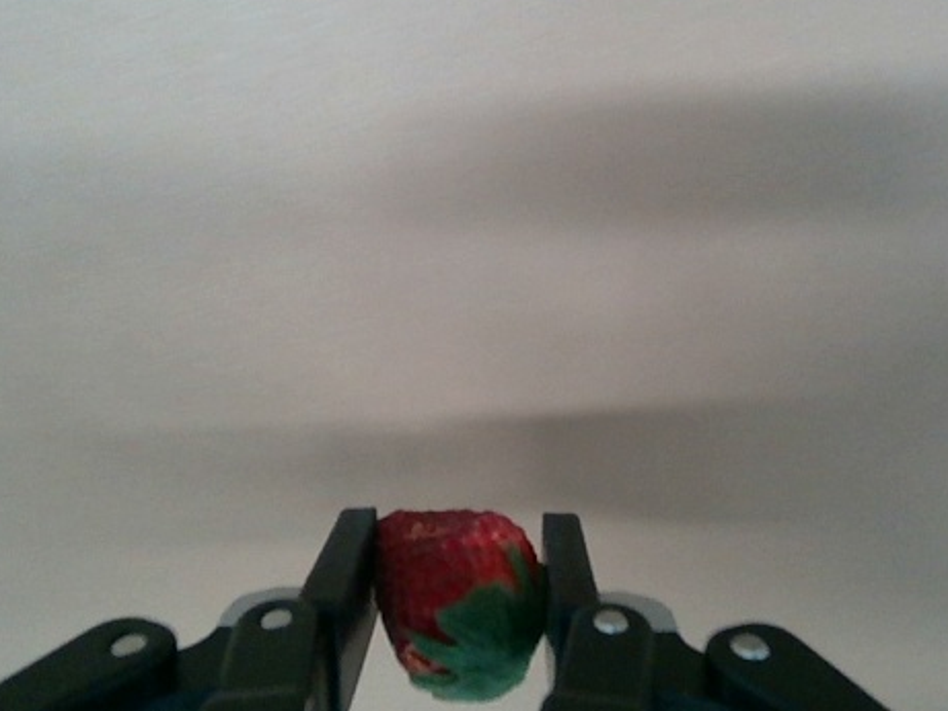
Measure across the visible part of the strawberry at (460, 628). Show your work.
Physical size ≈ 3.1 cm
Edges: (460, 510), (460, 699)
Apparent size = 699 - 510 = 189 px
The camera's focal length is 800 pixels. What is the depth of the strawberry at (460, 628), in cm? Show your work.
Depth = focal length × physical size / apparent size = 800 × 3.1 / 189 = 13.1 cm
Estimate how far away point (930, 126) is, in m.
0.181
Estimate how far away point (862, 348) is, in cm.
19.6
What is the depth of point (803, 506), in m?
0.208
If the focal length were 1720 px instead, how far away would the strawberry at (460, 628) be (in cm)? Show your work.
Depth = focal length × physical size / apparent size = 1720 × 3.1 / 189 = 28.2 cm
